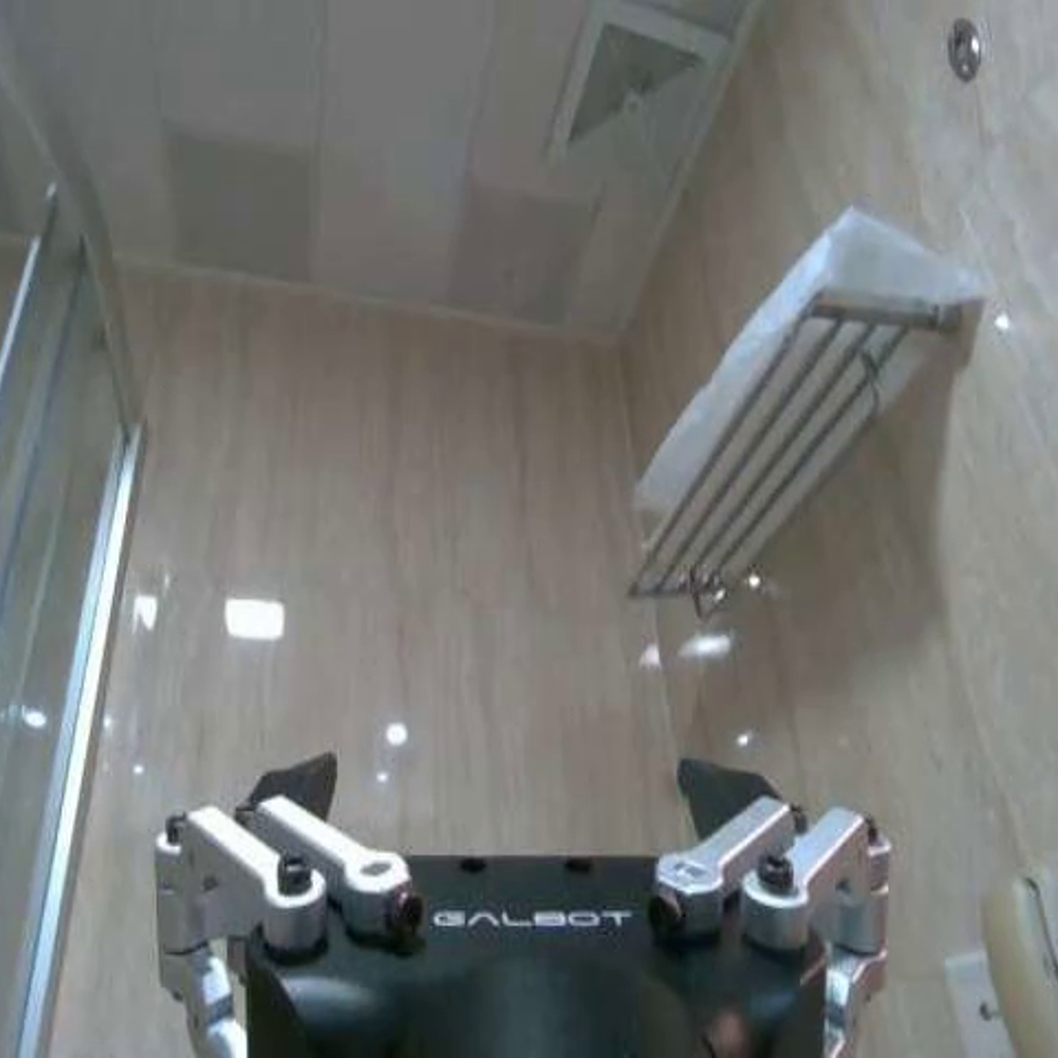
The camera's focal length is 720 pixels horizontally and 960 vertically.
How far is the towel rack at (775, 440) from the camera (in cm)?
102.5
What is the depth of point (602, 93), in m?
1.397
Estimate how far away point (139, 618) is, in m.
1.262
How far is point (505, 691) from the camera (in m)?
1.382
